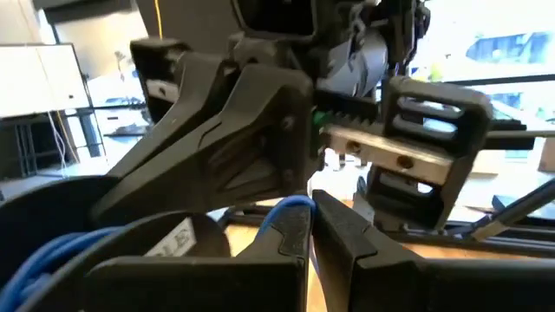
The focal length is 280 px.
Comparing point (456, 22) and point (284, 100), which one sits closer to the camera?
point (284, 100)

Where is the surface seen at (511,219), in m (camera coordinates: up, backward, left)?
(-0.104, -0.470, -0.392)

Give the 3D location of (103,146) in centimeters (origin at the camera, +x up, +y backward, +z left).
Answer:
(16.4, -390.7, 247.5)

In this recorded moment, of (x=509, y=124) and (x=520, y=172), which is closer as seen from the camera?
(x=509, y=124)

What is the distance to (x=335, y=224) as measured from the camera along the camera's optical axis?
0.247ft

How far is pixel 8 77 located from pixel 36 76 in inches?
9.69

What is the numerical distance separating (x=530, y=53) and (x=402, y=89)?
131.15 inches

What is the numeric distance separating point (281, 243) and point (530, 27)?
11.081 ft

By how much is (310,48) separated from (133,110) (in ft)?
9.54

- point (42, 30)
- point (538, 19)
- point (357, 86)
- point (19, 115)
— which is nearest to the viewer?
point (357, 86)

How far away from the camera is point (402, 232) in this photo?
54.1cm

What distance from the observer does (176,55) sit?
162mm

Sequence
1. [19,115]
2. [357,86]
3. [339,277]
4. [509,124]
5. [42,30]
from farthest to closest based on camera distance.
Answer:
[42,30] > [19,115] > [509,124] > [357,86] > [339,277]

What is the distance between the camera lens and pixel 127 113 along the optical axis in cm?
258.2

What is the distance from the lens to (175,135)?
0.10 m

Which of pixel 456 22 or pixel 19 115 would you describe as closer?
pixel 456 22

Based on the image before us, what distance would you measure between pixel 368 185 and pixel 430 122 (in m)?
0.04

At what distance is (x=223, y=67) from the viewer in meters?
0.12

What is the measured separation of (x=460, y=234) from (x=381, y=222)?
0.14 m

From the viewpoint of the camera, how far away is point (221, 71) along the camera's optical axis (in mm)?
122

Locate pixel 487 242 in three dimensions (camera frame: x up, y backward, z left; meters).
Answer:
(-0.148, -0.491, -0.368)

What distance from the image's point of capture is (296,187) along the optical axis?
0.415 feet

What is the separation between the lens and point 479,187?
7.632 ft
